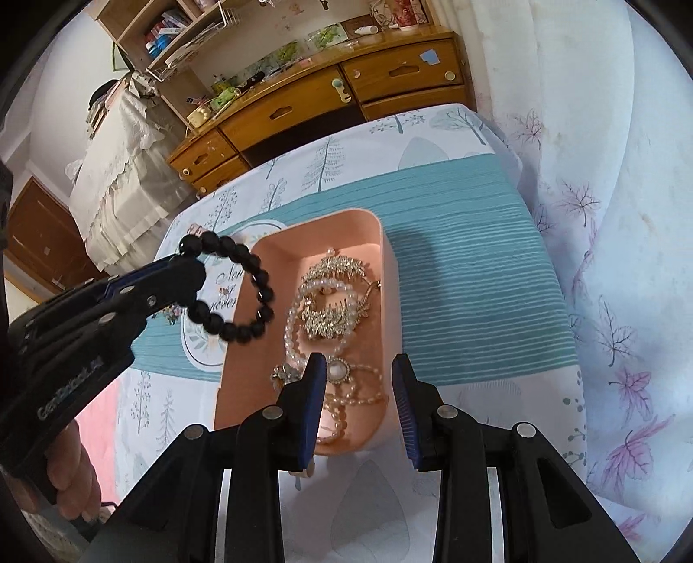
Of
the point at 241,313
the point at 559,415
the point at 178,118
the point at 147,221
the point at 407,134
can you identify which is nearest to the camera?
the point at 559,415

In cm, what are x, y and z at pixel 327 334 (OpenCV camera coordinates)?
(-2.4, 2.8, 20.4)

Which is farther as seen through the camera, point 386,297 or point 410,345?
point 410,345

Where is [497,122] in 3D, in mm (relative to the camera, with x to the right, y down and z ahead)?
(297, -373, 415)

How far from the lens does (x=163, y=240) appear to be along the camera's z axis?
1.621 ft

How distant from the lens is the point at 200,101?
0.864m

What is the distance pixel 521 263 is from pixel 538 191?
0.951 ft

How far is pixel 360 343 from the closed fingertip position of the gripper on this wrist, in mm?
68

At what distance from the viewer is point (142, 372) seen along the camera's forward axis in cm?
31.6

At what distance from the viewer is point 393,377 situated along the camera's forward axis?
113 mm

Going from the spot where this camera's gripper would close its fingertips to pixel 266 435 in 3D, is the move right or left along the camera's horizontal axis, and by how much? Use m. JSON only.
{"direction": "left", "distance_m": 0.027}

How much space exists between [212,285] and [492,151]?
38.3 cm

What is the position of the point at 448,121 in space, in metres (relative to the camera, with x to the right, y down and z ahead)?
(0.124, -0.244, 0.292)

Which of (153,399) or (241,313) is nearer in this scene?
(241,313)

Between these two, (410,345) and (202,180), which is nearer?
(410,345)

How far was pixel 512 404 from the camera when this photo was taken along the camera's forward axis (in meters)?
0.140

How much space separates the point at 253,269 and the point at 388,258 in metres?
0.094

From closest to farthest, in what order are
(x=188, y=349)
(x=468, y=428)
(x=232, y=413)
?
(x=468, y=428), (x=232, y=413), (x=188, y=349)

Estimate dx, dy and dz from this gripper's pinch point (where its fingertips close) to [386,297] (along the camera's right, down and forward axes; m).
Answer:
(0.016, -0.037, 0.030)

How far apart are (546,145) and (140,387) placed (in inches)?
28.64

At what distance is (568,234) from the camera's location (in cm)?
34.7

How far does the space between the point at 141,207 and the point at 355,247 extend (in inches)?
52.37

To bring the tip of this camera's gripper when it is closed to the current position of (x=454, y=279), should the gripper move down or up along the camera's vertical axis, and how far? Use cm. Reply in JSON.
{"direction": "up", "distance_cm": 5.1}

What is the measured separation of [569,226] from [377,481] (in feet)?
1.536

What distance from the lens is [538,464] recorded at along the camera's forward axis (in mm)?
50

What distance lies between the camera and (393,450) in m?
0.156

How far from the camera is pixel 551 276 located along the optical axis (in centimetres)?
16.3
